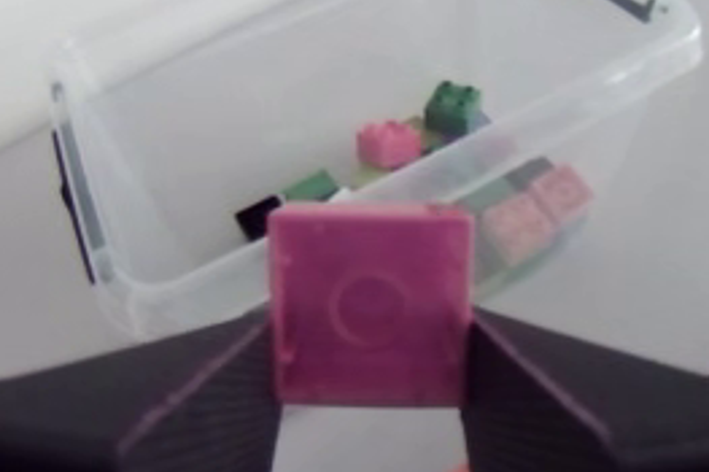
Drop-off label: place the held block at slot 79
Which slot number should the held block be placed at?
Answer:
The held block should go at slot 79.
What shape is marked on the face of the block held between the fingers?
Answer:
A circle
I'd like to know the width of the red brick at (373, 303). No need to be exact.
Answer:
3 cm
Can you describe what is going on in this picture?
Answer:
A gripper with two dark fingers is holding a pink toy brick close to the camera. Behind it, a see-through plastic container sits on a pale surface with a few colourful toy bricks inside.
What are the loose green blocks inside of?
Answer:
A clear plastic bin
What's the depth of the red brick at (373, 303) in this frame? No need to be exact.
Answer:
9 cm
